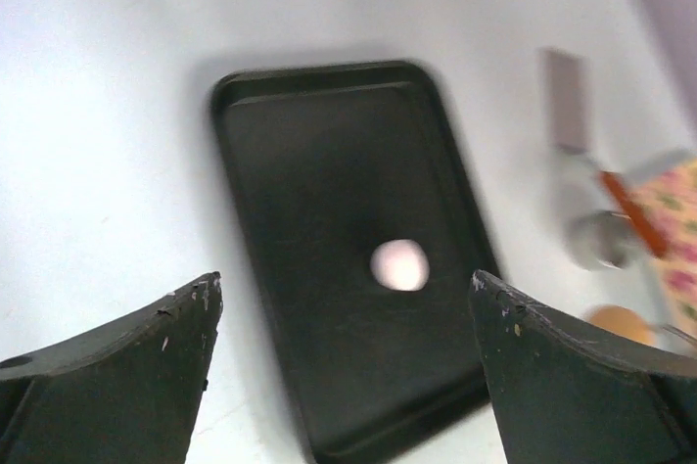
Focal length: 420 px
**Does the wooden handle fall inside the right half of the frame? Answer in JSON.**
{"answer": "yes"}

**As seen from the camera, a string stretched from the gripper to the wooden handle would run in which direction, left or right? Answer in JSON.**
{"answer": "right"}

